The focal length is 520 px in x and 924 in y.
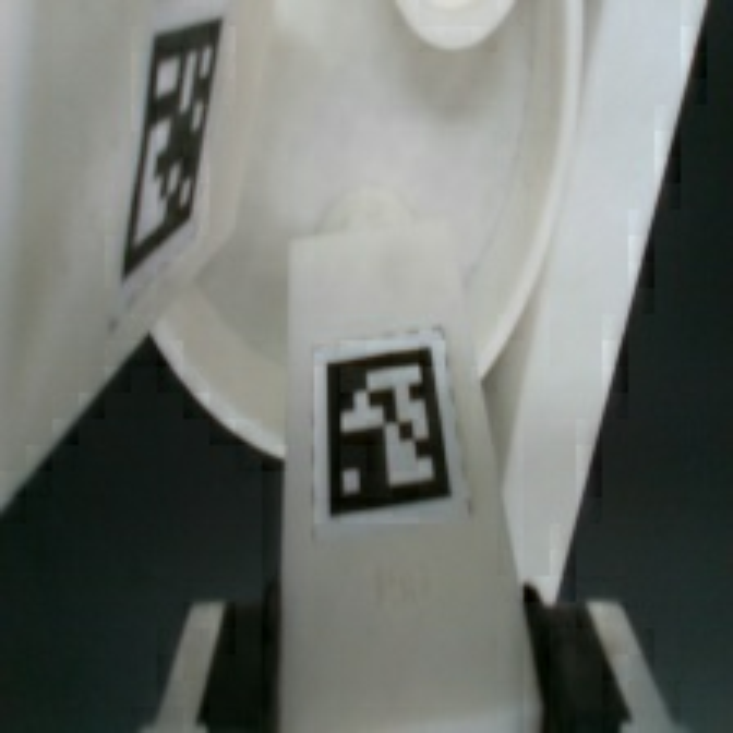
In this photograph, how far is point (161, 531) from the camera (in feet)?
0.572

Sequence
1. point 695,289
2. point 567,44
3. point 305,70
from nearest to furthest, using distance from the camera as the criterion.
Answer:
point 567,44, point 305,70, point 695,289

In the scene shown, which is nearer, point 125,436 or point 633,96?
point 633,96

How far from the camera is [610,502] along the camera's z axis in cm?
17.0

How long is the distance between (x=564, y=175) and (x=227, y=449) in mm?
110

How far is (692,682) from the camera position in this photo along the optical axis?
18.9 cm

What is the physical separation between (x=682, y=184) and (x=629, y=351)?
1.18 inches

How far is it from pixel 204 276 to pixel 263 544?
0.209 feet

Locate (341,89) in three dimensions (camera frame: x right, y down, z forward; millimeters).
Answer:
(-7, -38, 129)

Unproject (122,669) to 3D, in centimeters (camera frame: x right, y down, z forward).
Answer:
(-9.1, 6.4, 19.0)

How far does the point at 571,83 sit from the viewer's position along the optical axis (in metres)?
0.109

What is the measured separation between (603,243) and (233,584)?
0.132 meters

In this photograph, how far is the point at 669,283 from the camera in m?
0.150

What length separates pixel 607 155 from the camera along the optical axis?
0.111 metres

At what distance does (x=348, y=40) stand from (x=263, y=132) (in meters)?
0.025

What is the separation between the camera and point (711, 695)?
0.191 m

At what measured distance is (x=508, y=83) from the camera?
0.408ft

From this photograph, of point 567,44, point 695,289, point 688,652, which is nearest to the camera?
point 567,44

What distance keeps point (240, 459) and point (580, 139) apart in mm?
113

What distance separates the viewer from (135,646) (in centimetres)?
18.7

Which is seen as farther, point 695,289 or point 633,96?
point 695,289

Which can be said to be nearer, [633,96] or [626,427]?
[633,96]

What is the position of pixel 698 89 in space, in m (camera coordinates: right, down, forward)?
(0.086, -0.040, 0.136)
